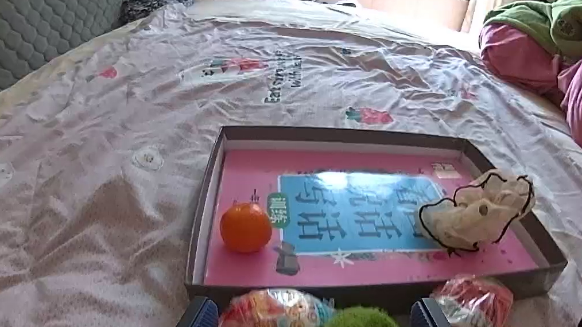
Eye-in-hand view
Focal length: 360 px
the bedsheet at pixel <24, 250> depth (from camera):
23 centimetres
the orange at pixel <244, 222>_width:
4 centimetres
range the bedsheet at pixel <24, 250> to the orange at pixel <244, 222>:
21 centimetres
